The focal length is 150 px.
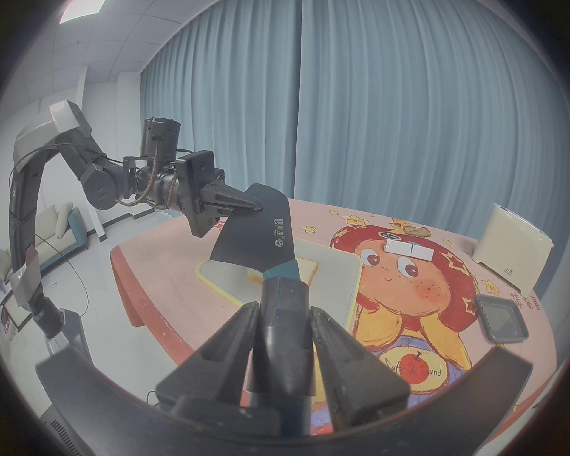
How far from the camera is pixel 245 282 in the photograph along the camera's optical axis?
0.752ft

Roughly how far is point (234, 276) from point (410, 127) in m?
1.11

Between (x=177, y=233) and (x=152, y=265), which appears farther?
(x=177, y=233)

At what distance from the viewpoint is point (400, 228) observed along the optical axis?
40.6 centimetres

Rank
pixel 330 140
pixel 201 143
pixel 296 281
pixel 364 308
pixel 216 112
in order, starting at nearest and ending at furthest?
pixel 296 281, pixel 364 308, pixel 330 140, pixel 216 112, pixel 201 143

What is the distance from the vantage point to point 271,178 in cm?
114.9

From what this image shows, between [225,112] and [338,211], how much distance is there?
1.29 meters

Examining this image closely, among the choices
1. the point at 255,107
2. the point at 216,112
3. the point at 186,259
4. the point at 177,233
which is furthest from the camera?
the point at 216,112

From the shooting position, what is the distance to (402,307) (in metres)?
0.18

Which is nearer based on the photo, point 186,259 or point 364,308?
point 364,308

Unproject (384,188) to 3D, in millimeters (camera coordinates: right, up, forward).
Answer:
(622, 245, 855)

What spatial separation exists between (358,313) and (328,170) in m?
0.93

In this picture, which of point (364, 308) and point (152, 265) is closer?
point (364, 308)

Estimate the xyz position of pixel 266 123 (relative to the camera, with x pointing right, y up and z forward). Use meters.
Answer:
(-0.131, 0.751, 0.979)

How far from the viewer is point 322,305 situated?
193 mm

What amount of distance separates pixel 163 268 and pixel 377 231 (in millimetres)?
509

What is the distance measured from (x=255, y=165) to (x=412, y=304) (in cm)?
125.5

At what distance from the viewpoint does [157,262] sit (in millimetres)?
254

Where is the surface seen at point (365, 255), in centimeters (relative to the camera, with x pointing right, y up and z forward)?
(16.7, -5.6, 29.6)

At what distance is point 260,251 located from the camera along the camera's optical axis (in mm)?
117

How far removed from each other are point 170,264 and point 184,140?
1.80 m

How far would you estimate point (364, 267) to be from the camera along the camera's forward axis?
0.26m

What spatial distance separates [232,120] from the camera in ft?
3.65
